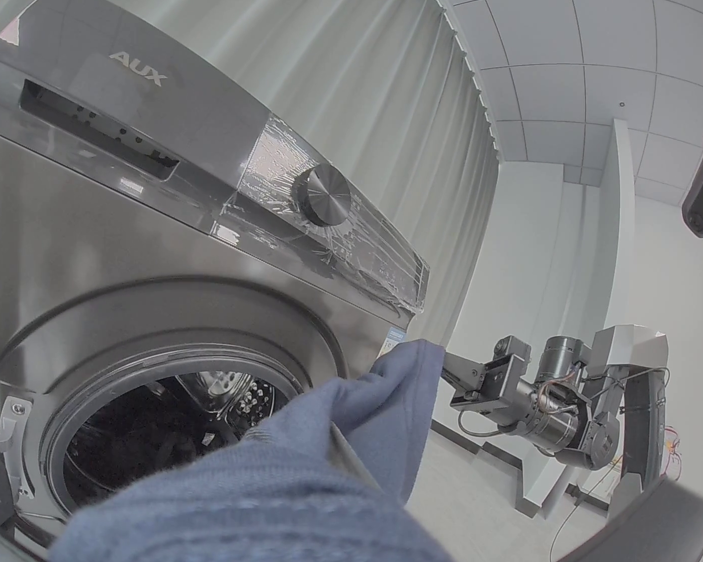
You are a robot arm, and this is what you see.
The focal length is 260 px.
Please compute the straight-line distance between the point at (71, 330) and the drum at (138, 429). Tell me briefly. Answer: roughly 34.5 centimetres
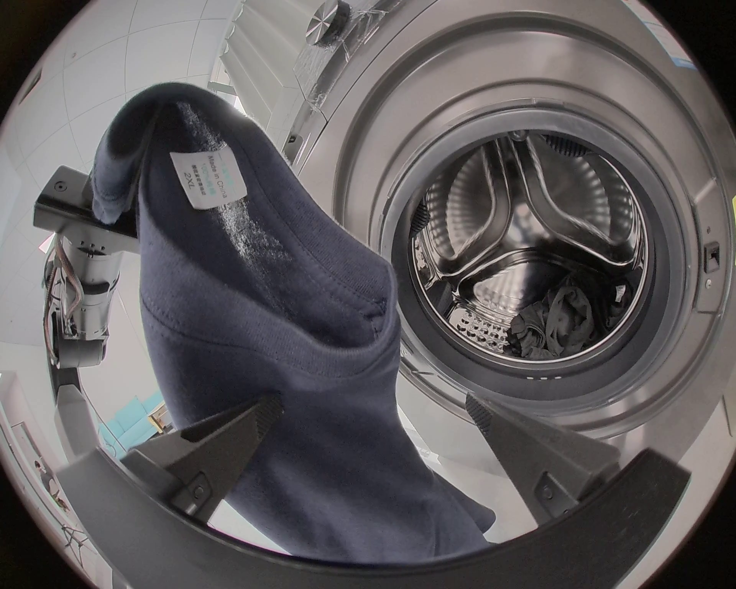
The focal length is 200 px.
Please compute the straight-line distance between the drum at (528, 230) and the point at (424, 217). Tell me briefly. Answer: roughly 26.5 centimetres
